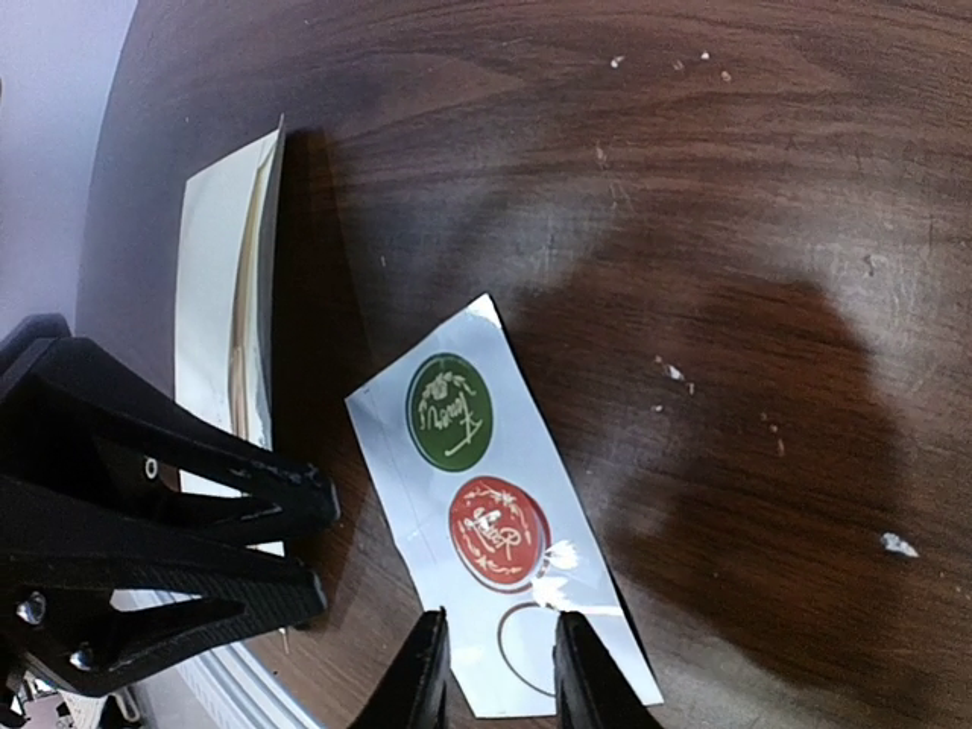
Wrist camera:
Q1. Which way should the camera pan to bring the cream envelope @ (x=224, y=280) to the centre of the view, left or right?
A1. Left

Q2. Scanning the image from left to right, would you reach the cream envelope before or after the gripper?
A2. Before

